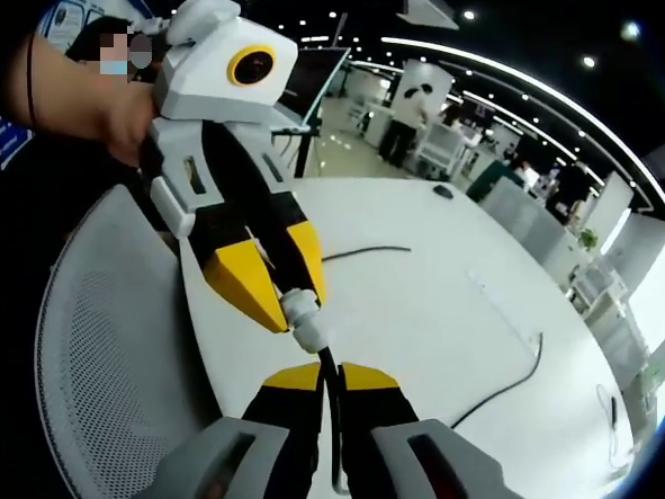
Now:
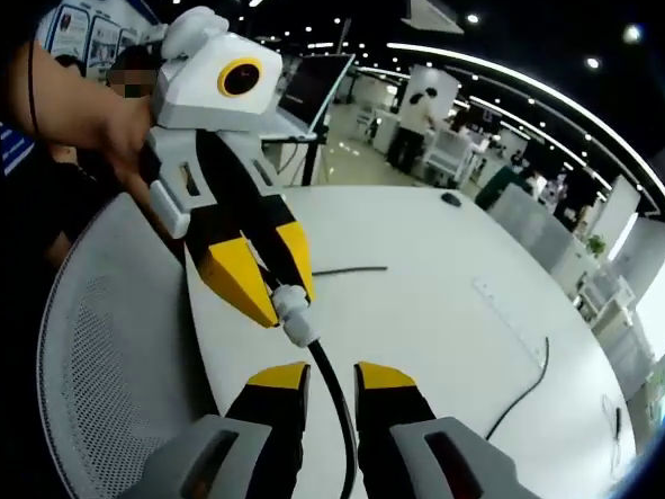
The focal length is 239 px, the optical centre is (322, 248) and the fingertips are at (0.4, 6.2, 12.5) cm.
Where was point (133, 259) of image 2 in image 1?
[129, 252]
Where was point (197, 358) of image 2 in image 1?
[194, 353]
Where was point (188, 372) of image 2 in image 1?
[185, 367]
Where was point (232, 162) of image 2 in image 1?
[241, 156]
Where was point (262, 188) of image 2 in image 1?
[272, 185]
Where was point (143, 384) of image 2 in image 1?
[141, 380]
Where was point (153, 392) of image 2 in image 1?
[151, 388]
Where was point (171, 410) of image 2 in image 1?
[171, 408]
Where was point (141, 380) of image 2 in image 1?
[139, 376]
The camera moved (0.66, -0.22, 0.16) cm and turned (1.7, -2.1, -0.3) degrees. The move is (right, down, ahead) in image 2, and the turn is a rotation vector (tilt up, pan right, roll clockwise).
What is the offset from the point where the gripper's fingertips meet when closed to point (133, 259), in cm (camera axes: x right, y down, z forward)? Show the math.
In image 1: (129, 252)
Lens distortion: too large to triangulate
Depth by eye: about 22.8 cm
Right of the camera: about -23.6 cm
Down from the camera: about 1.4 cm
Offset = (right, down, depth) - fingertips = (-23.6, 1.4, 22.8) - (0.4, 6.2, 12.5) = (-24.0, -4.8, 10.3) cm
Between the fingers? no
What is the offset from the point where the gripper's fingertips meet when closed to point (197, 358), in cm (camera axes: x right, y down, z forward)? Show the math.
In image 1: (194, 353)
Lens distortion: too large to triangulate
Depth by eye: about 25.9 cm
Right of the camera: about -16.5 cm
Down from the camera: about 14.6 cm
Offset = (right, down, depth) - fingertips = (-16.5, 14.6, 25.9) - (0.4, 6.2, 12.5) = (-16.9, 8.4, 13.4) cm
Between the fingers? no
